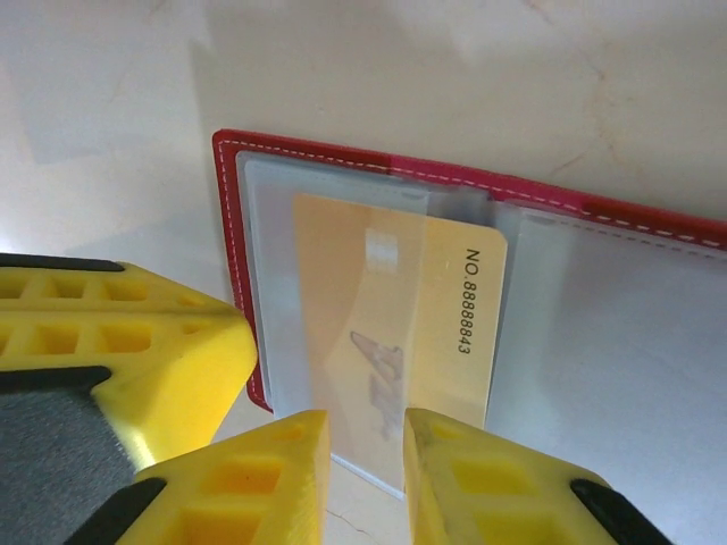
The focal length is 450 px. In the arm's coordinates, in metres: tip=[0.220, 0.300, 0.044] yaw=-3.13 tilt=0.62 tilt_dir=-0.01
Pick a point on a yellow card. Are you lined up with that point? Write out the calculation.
Yellow card: at (402, 288)
Where the gripper would land if it went straight down: (427, 369)
Offset right in the image: about -0.009 m
Offset up in the image: about 0.020 m
Image right, in the arm's axes = (cos(yaw), sin(yaw)) = (cos(-3.13), sin(-3.13)) = (-1.000, -0.012)
Image up, in the arm's axes = (-sin(yaw), cos(yaw)) = (0.012, -1.000)
Move = offset right * image right + offset up * image up = -0.009 * (-1.000, -0.012) + 0.020 * (0.012, -1.000) = (0.009, -0.020) m
Goal = tip + move = (0.220, 0.300) + (0.009, -0.020) = (0.229, 0.280) m
Distance to move = sqrt(0.009^2 + (-0.020)^2) = 0.022 m
Lined up (within 0.02 m)? 0.022 >= 0.02, so no
